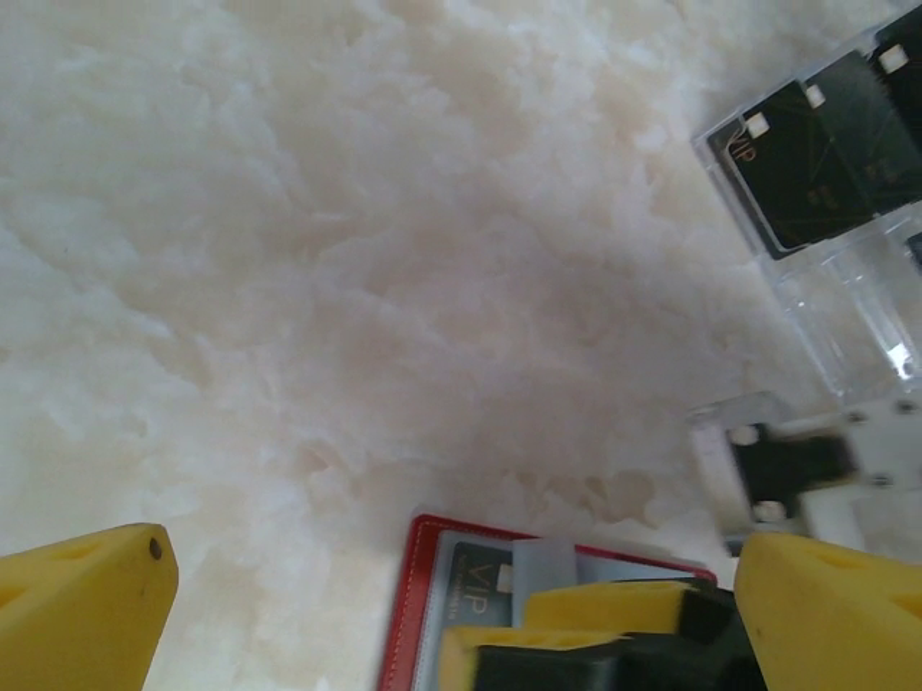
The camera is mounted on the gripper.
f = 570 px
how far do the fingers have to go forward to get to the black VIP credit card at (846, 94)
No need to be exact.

26 centimetres.

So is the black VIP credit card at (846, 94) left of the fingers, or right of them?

Right.

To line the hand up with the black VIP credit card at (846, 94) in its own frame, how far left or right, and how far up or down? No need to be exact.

Right by 21 centimetres, then up by 6 centimetres.

